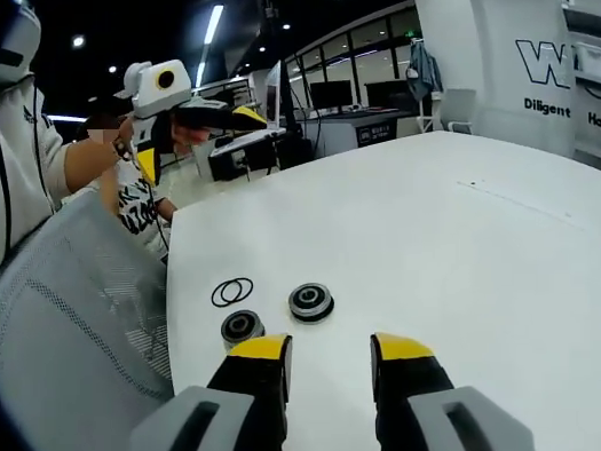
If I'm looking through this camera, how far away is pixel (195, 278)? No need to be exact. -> 325 millimeters.
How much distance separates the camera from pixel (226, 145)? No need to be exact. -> 841 millimeters.
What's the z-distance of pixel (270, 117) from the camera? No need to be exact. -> 844 millimeters.
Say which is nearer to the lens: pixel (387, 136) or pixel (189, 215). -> Pixel (189, 215).
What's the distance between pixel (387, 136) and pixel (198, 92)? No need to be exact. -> 4571 millimeters.
